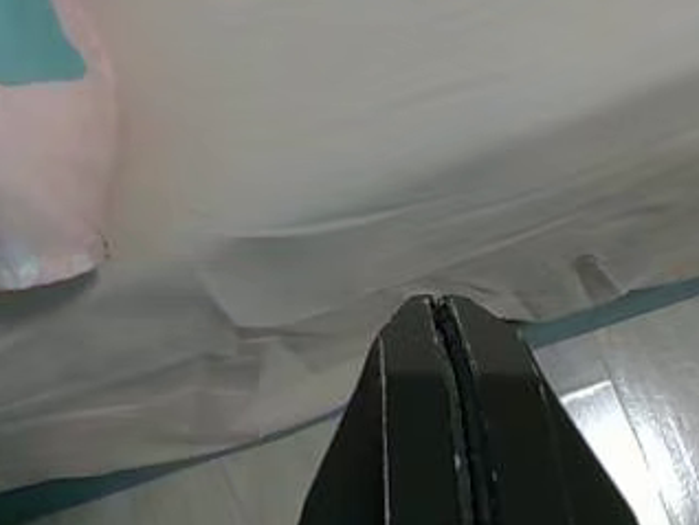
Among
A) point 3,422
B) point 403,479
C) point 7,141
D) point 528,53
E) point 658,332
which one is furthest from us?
point 658,332

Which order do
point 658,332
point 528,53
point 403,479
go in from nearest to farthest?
point 403,479 → point 528,53 → point 658,332

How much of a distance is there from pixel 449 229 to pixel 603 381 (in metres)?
0.413

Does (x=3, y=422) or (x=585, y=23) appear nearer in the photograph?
(x=585, y=23)

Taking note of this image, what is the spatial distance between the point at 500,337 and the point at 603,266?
0.412 metres

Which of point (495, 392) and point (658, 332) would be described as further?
point (658, 332)

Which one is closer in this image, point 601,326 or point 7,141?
point 7,141

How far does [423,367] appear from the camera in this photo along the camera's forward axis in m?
0.088

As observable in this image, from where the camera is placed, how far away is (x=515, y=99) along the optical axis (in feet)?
1.066

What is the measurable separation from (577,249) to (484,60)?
0.156 meters

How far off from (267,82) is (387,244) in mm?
88

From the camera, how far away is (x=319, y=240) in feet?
1.144

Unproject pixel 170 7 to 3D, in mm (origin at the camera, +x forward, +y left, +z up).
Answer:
(329, 66, 95)

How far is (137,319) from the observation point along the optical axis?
35.0 cm

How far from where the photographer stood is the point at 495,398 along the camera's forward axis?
0.083 meters

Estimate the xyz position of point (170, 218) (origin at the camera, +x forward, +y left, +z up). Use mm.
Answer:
(319, 63, 16)

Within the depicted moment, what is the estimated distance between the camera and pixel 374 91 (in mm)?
322

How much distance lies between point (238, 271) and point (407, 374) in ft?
0.865

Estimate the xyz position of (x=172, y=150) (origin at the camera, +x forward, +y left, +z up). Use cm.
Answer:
(31.7, 6.3, 4.0)

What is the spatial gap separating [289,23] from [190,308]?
11.8cm

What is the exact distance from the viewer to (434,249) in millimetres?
389

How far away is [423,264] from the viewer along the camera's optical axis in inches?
15.69

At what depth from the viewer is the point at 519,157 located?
0.348 metres
